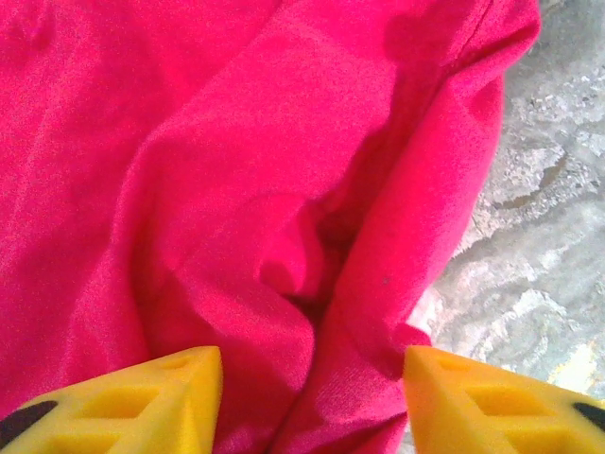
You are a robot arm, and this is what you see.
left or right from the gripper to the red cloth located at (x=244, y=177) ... Left
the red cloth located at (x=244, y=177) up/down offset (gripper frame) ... Up 0.040 metres
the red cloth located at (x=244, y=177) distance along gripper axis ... 0.030 metres
